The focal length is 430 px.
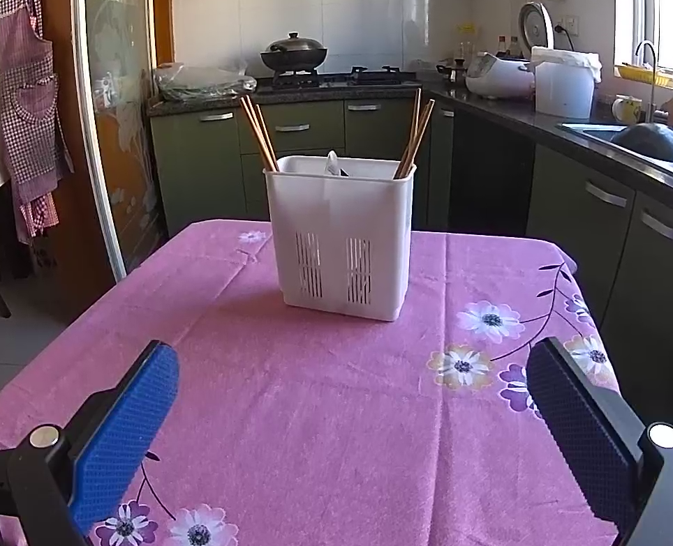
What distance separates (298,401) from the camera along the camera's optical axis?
36.1 cm

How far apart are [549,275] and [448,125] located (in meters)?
1.295

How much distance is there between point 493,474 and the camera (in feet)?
0.919

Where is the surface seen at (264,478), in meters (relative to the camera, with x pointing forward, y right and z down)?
(0.292, -0.054, 0.154)

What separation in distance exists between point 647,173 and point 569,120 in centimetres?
57.8

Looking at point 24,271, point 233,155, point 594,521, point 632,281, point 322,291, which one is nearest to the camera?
point 594,521

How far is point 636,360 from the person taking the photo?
720 mm

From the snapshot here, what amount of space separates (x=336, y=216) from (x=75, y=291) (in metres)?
1.506

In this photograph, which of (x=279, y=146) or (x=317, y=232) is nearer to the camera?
(x=317, y=232)

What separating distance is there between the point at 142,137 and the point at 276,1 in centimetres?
105.2

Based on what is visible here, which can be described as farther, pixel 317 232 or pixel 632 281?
pixel 632 281

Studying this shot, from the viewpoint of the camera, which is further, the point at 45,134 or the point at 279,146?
the point at 279,146

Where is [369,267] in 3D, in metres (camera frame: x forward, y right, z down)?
(0.426, 0.033, -0.005)

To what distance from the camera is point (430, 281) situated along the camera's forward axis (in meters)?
0.522

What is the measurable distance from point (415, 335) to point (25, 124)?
135.3cm

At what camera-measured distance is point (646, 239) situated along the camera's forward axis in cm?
66.4

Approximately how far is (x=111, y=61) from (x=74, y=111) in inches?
12.78

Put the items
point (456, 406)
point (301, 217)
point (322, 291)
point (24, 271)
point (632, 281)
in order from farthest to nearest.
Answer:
point (24, 271)
point (632, 281)
point (322, 291)
point (301, 217)
point (456, 406)

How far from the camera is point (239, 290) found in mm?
523

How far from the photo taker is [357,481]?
0.287 meters

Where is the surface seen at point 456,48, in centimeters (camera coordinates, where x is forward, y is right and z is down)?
(217.2, 69.3, -128.5)

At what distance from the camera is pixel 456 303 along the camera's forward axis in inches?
18.77

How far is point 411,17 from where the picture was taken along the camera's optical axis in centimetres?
208.4
